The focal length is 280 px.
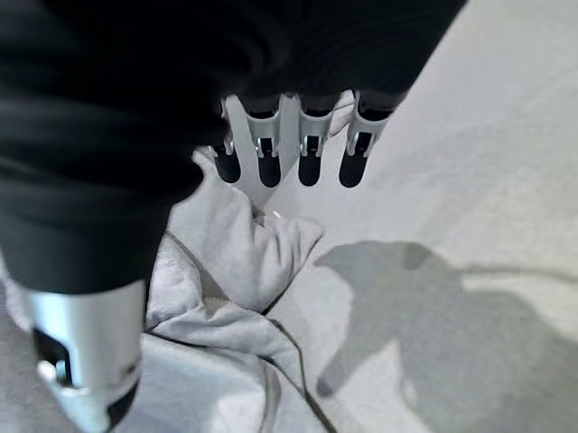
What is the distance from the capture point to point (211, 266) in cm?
28.8

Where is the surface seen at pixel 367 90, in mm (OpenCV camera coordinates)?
(25, -38, 78)

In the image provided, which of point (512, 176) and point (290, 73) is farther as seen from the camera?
point (512, 176)

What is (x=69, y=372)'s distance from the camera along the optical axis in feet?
0.20

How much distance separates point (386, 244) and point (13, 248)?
0.767ft

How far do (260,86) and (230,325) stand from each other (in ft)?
0.66

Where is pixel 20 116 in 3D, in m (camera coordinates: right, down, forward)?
(-0.037, -0.016, 0.041)

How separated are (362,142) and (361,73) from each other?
0.224 ft

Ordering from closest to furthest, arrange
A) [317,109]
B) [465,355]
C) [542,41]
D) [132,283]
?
[132,283] < [317,109] < [465,355] < [542,41]

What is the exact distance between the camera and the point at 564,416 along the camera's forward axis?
0.12m

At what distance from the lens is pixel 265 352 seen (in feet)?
0.78

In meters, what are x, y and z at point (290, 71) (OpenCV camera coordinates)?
(0.004, -0.038, 0.068)

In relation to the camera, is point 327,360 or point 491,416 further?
point 327,360

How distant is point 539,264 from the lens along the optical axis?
6.29 inches

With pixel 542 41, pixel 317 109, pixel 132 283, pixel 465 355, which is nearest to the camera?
pixel 132 283

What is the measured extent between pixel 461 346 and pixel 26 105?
8.37 inches

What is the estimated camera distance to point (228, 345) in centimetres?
22.7

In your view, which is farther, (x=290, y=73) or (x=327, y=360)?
(x=327, y=360)

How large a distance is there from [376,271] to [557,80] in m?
0.18

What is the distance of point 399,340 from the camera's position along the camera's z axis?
0.636 ft

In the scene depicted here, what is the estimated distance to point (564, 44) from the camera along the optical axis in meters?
0.20

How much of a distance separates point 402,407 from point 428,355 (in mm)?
35

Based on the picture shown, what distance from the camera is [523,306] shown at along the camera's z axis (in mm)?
157
